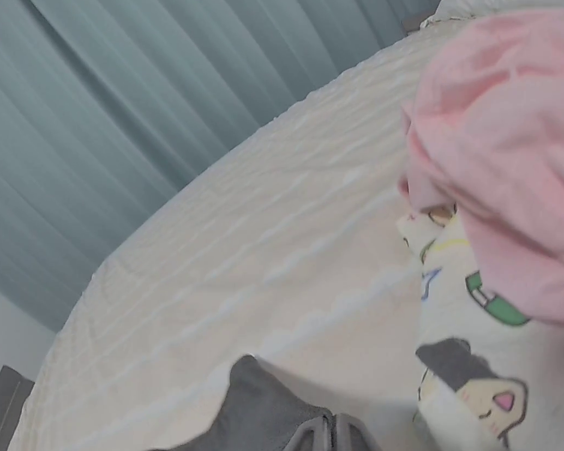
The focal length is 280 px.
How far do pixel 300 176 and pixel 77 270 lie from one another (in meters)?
1.876

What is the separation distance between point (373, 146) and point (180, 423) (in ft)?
1.085

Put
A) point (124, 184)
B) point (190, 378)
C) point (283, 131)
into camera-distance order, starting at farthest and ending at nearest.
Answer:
point (124, 184)
point (283, 131)
point (190, 378)

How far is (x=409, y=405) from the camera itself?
0.329ft

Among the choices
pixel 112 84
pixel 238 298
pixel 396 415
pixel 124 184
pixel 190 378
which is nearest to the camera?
pixel 396 415

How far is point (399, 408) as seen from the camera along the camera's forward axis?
0.334 feet

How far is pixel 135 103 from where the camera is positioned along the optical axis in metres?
1.182

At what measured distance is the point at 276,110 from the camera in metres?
1.222

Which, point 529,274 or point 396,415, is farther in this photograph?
point 396,415

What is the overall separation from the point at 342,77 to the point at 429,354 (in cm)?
88.5

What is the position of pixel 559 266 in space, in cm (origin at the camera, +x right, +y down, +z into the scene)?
(9.2, 1.0, 6.7)

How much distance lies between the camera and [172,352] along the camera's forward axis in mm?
261

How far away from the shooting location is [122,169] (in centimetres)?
133.0

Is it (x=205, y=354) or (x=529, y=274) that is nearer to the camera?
(x=529, y=274)

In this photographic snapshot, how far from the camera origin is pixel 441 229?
0.491ft

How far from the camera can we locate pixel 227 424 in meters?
0.138

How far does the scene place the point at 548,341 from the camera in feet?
0.210

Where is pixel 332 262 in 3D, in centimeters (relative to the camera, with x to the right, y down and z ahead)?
(3.8, 2.7, 20.8)

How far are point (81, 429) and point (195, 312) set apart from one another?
0.253 metres

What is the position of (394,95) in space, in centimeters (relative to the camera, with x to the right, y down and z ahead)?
(17.0, -21.1, 41.5)

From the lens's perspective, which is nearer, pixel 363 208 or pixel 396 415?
pixel 396 415

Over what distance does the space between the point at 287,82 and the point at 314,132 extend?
31.29 inches

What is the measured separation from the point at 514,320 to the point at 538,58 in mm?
102
